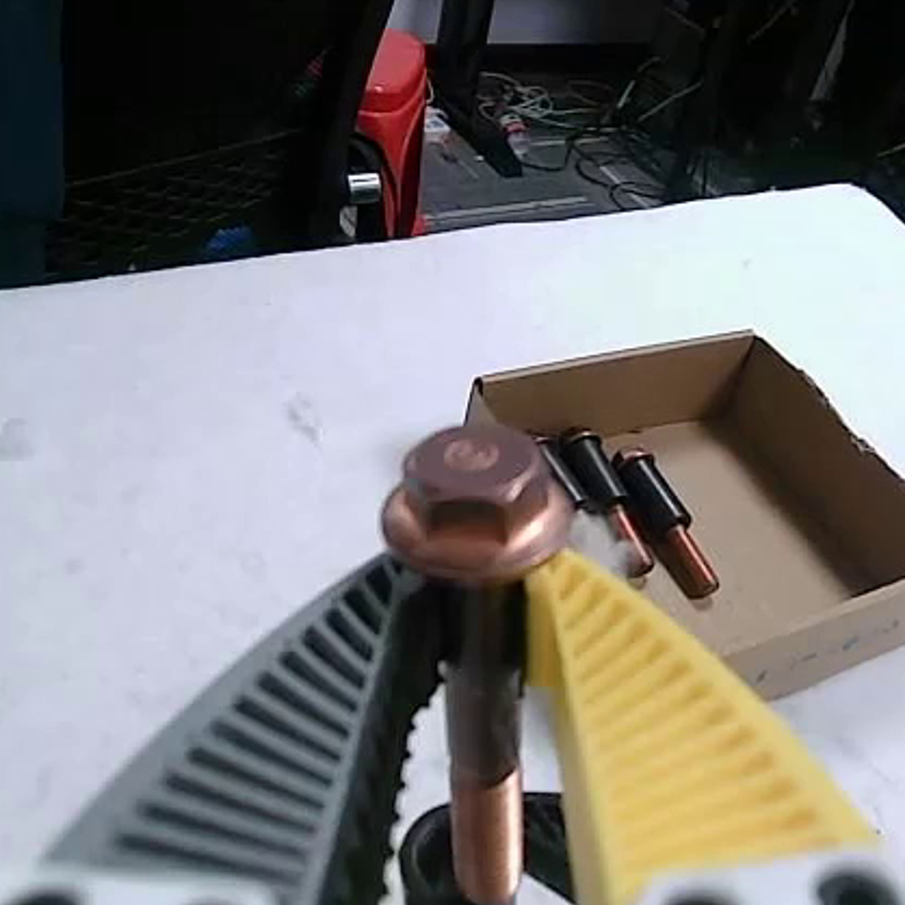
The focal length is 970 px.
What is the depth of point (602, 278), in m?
0.584
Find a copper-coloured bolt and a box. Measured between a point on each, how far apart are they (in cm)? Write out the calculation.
Copper-coloured bolt: at (475, 516), depth ~ 10.8 cm
Box: at (836, 561), depth ~ 42.7 cm
Offset in the image plane ~ 14.9 cm
Depth offset = 42.7 - 10.8 = 31.9 cm
Total distance = sqrt(offset in the image plane**2 + depth offset**2) = sqrt(14.9**2 + 31.9**2) = 35.2 cm
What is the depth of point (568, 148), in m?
2.242
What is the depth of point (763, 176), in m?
2.185
